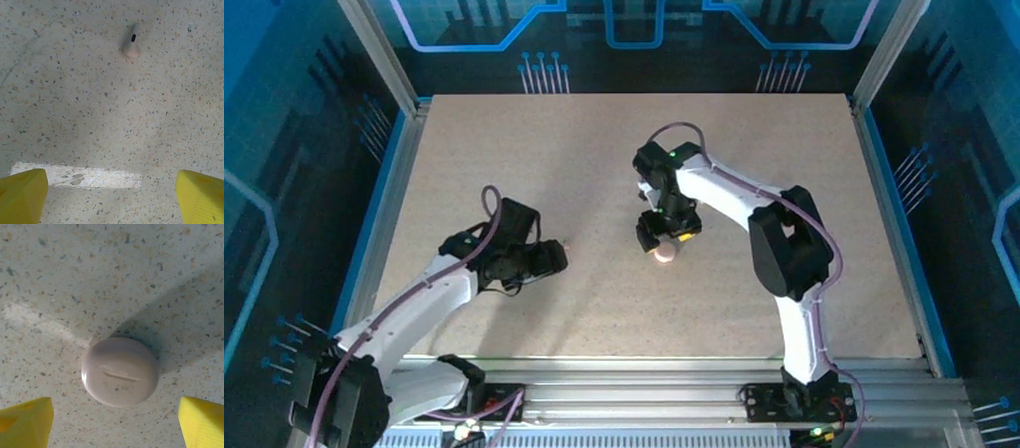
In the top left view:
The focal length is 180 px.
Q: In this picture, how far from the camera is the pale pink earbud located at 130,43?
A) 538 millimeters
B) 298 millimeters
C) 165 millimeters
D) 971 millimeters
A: C)
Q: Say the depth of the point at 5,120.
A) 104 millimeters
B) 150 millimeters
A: B)
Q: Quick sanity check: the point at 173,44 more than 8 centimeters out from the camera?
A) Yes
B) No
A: A)
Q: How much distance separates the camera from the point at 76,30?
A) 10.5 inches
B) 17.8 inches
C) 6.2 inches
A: C)
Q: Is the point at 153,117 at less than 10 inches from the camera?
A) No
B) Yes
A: B)
